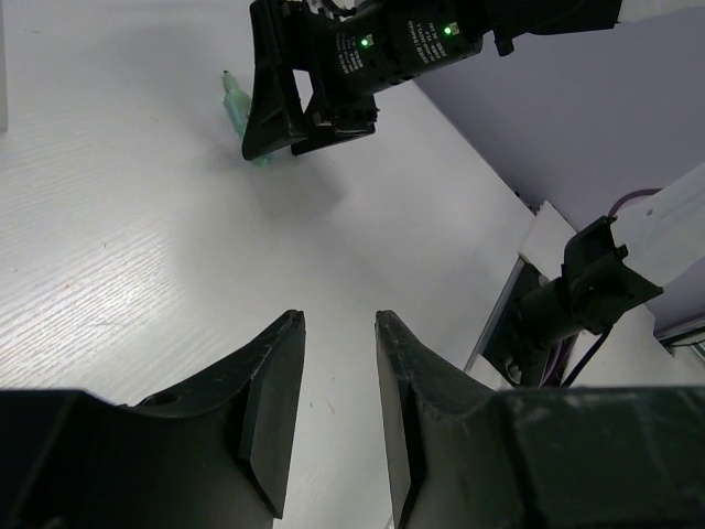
Depth-wise, which is further back, point (66, 99) or point (641, 96)?
(A) point (641, 96)
(B) point (66, 99)
Answer: (A)
Depth-wise, which is further back, point (55, 290) or point (192, 103)?
(A) point (55, 290)
(B) point (192, 103)
Answer: (B)
Depth-wise, which is further back, point (327, 450) or point (331, 153)?
(A) point (331, 153)
(B) point (327, 450)
Answer: (A)
the camera and point (246, 475) less than 4 centimeters apart?
(A) No
(B) Yes
Answer: (A)
Using depth, how far is point (192, 103) from point (641, 96)?
(A) 57.8 centimeters
(B) 16.4 centimeters
(C) 30.8 centimeters
(D) 8.8 centimeters
Answer: (A)
